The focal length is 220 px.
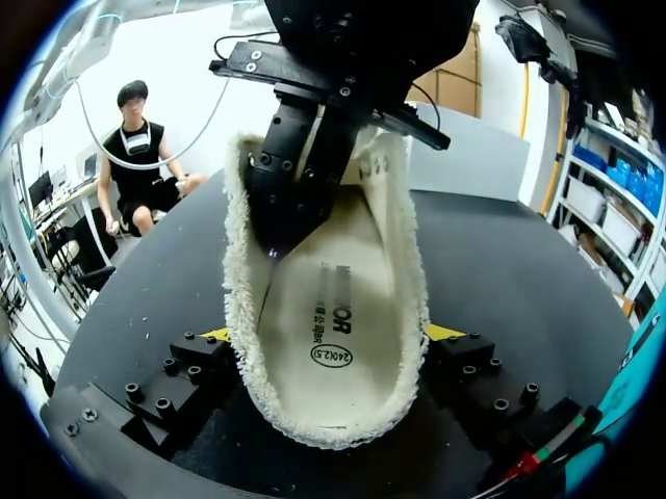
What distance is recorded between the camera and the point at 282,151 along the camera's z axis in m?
0.096

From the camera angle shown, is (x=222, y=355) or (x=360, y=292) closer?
(x=222, y=355)

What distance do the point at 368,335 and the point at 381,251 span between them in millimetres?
66

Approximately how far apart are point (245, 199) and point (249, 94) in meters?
1.577

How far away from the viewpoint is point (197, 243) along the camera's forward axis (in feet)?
0.629

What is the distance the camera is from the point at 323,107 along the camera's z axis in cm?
9.0

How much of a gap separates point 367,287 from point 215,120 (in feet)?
5.598

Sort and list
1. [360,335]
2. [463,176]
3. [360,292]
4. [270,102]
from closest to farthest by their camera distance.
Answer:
1. [360,335]
2. [360,292]
3. [463,176]
4. [270,102]

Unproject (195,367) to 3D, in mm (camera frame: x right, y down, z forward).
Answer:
(-48, 43, 57)

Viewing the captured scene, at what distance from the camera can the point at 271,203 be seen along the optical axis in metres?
0.105

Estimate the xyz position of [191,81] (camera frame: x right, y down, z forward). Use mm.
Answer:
(-1067, -1245, 1046)

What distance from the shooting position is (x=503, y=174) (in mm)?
315

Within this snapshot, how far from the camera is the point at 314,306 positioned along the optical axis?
0.107 m

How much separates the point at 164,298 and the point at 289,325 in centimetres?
11.5

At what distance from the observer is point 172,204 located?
1150 millimetres

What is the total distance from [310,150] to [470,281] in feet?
0.524

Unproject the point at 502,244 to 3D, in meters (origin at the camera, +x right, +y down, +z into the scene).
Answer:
(0.203, -0.001, 0.206)

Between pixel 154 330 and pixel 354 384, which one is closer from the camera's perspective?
pixel 354 384

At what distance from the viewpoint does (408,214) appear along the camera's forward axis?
0.297 ft

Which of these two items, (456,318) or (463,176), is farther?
(463,176)

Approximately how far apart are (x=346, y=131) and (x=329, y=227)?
0.084 m

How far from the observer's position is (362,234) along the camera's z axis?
0.158 m

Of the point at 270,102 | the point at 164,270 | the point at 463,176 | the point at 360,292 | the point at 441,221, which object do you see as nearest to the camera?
the point at 360,292
